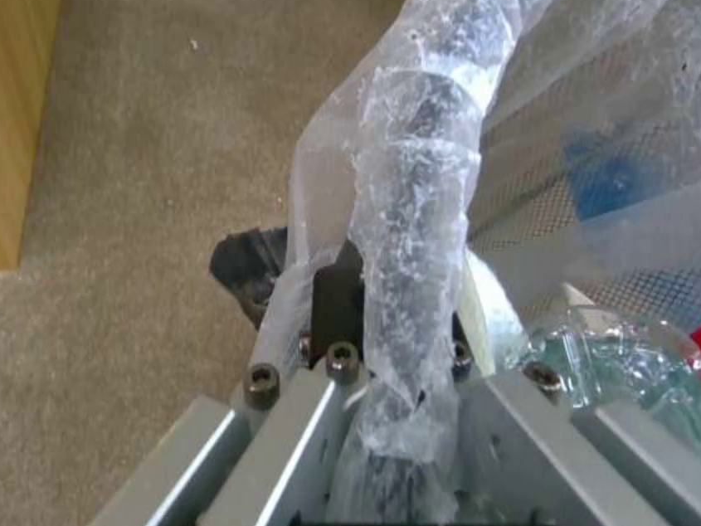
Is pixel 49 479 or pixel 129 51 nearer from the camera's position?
pixel 49 479

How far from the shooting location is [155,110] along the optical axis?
0.570 metres

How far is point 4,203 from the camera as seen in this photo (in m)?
0.382

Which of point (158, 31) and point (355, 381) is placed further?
point (158, 31)

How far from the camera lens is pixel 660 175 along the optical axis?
0.193 meters

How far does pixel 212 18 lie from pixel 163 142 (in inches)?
9.88

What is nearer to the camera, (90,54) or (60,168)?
(60,168)

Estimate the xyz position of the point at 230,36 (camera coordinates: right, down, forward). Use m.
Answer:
(-0.209, -0.294, 0.693)

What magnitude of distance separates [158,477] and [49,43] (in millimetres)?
635

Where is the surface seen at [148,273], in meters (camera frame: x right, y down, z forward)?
(-0.231, 0.009, 0.452)

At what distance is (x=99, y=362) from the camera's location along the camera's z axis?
1.283 feet

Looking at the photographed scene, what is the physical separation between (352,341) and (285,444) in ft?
0.123

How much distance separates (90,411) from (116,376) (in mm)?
32

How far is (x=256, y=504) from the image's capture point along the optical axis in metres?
0.066

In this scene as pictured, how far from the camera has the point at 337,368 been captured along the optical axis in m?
0.099

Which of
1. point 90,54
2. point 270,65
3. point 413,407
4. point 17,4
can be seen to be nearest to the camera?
point 413,407

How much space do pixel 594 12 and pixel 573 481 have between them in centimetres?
12.9

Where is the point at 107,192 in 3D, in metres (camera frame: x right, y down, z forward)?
(-0.299, -0.065, 0.483)

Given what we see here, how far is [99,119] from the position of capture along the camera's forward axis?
522mm

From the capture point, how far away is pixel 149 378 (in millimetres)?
401

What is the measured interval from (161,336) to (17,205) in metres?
0.181

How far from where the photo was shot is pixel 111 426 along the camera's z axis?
1.221 feet

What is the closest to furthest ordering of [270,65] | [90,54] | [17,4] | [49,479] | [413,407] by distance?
1. [413,407]
2. [49,479]
3. [17,4]
4. [90,54]
5. [270,65]
